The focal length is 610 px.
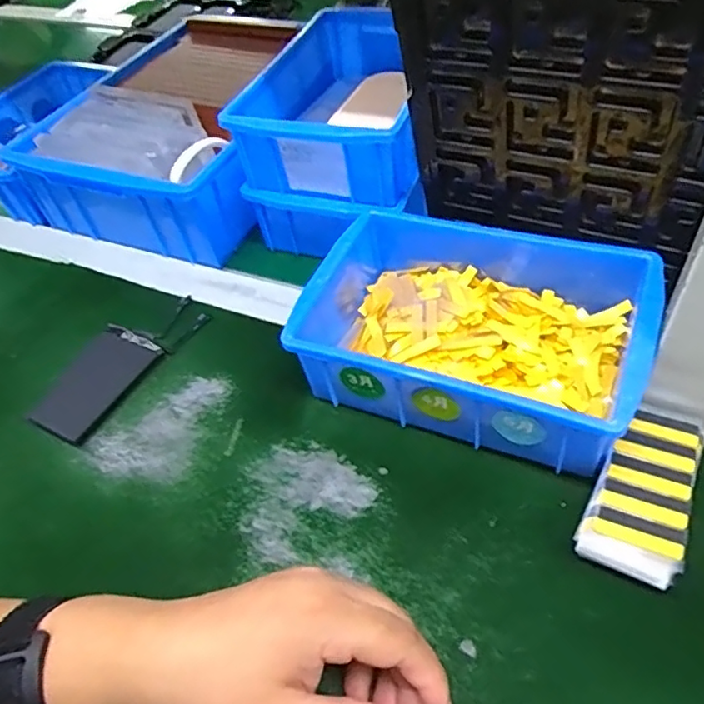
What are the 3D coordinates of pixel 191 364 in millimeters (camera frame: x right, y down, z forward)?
(-116, 9, 440)

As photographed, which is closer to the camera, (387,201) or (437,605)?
(437,605)

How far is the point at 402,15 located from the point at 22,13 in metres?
1.04

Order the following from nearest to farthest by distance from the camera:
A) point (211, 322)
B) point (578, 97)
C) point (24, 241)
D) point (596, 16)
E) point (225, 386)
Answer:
point (596, 16) < point (578, 97) < point (225, 386) < point (211, 322) < point (24, 241)

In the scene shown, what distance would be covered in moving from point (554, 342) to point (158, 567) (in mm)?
268

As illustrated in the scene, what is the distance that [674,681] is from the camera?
10.65 inches

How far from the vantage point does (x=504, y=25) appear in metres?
0.29

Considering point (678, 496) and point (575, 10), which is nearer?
point (575, 10)

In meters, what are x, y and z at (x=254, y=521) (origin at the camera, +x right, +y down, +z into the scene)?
(-0.057, 0.099, 0.353)

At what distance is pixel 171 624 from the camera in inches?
10.04

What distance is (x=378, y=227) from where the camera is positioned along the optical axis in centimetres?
43.1

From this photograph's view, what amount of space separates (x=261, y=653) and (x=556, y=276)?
0.30 meters

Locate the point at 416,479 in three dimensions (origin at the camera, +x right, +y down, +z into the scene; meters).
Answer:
(0.038, 0.075, 0.357)

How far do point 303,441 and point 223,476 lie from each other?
0.05 metres

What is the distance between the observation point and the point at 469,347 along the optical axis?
0.38 meters

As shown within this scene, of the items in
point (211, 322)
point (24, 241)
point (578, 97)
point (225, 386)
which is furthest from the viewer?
point (24, 241)

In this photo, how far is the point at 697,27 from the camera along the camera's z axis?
0.26 meters

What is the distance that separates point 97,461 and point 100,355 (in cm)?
9.1

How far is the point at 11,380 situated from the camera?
449 mm

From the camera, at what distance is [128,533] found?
35.8 centimetres

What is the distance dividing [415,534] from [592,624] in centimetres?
9.7

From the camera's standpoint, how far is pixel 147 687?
237 millimetres
